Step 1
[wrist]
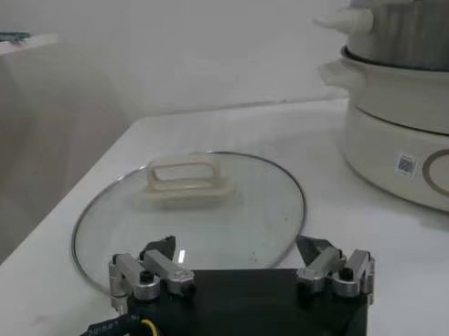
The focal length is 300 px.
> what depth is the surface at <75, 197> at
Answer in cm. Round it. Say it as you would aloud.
Forty-three centimetres.
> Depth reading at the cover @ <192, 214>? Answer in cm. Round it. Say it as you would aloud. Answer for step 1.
Thirty-six centimetres.
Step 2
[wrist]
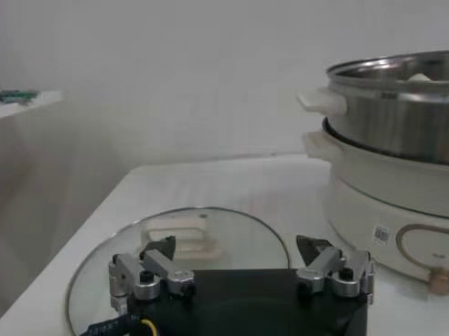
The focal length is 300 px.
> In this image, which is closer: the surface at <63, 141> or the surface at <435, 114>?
The surface at <435, 114>.
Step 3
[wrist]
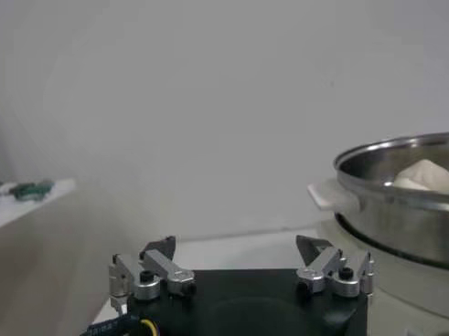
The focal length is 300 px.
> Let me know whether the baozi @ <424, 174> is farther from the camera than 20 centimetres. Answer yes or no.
Yes.
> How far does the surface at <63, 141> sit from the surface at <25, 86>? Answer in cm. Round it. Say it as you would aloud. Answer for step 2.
Fifteen centimetres.
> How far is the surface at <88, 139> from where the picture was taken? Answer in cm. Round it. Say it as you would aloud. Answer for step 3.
Seventy-one centimetres.
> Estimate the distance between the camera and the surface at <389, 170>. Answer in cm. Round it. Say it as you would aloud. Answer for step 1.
Thirty-three centimetres.
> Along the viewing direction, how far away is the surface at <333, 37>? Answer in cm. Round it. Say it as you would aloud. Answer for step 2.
Sixty-two centimetres.
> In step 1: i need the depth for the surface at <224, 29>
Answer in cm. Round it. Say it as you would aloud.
Sixty-three centimetres.
